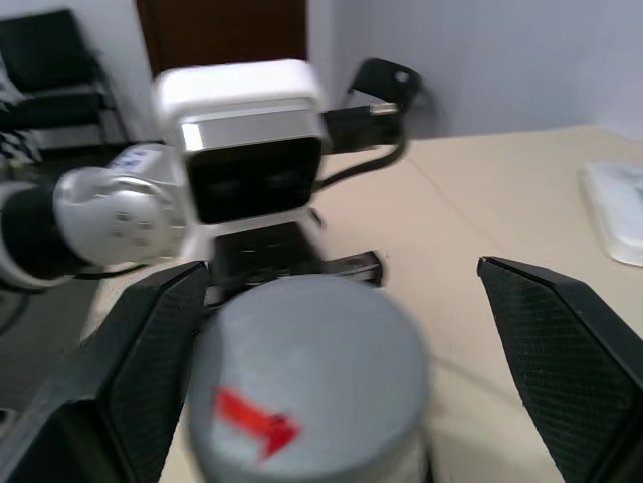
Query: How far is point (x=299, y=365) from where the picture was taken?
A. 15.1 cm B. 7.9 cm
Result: B
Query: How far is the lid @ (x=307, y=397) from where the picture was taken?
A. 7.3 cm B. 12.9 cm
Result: A
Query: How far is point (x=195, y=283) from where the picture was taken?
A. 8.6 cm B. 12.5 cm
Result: A
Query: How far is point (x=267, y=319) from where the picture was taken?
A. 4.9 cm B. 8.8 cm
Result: B
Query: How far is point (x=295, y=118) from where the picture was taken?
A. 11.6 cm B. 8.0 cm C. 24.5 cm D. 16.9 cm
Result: A
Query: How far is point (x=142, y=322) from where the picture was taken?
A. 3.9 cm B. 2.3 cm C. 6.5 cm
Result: C
